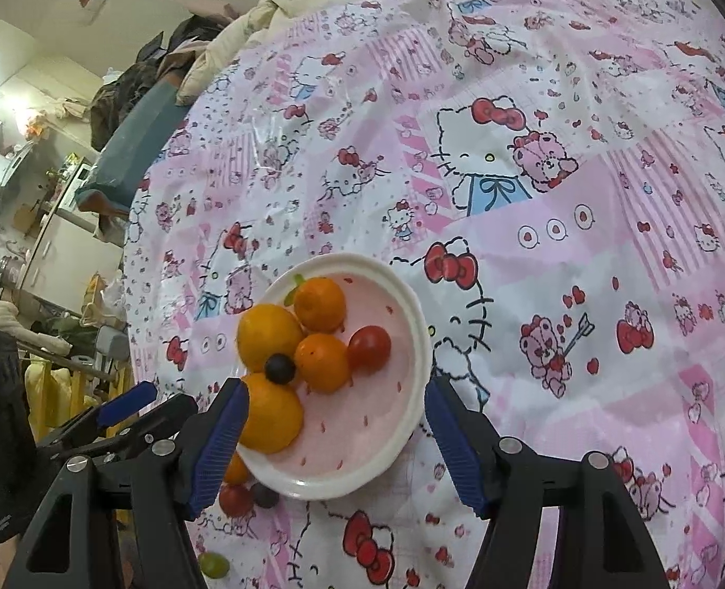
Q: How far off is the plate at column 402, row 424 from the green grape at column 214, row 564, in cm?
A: 24.1 cm.
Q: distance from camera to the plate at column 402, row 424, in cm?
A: 18.8 cm.
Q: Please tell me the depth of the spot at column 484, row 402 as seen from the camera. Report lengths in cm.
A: 17.8 cm.
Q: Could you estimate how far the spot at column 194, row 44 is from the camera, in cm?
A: 65.4 cm.
